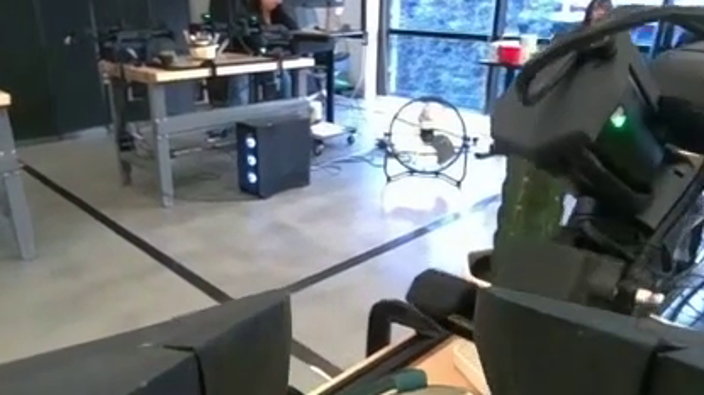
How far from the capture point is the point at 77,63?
433.8 centimetres

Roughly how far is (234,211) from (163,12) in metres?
2.28

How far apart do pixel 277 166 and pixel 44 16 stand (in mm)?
2194

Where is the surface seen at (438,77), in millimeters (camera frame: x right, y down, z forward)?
(813, -1134, 5276)

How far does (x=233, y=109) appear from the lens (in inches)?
144.16

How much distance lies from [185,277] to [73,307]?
0.51 metres

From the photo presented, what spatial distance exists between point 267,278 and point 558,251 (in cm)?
246.8

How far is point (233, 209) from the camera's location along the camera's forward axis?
345.2 cm

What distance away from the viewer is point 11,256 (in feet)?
9.04

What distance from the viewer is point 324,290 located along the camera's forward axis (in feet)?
8.37

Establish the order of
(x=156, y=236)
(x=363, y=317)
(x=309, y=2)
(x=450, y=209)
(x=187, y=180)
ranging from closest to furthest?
1. (x=363, y=317)
2. (x=156, y=236)
3. (x=450, y=209)
4. (x=187, y=180)
5. (x=309, y=2)

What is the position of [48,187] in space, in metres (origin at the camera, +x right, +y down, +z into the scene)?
(-2.094, -0.069, 3.713)

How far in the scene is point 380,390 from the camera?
428 mm

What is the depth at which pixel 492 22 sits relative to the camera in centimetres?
491.7

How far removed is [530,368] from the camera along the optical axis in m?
0.08

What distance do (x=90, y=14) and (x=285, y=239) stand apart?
8.919ft

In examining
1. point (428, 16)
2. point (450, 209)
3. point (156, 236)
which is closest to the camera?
point (156, 236)

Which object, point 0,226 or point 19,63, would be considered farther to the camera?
point 19,63

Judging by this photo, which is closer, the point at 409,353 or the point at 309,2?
the point at 409,353

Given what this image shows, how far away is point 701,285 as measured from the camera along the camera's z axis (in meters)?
2.28

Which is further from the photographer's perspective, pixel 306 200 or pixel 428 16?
pixel 428 16

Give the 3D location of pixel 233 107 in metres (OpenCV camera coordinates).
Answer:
(-0.798, -0.599, 3.689)

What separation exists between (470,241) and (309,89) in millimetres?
1956
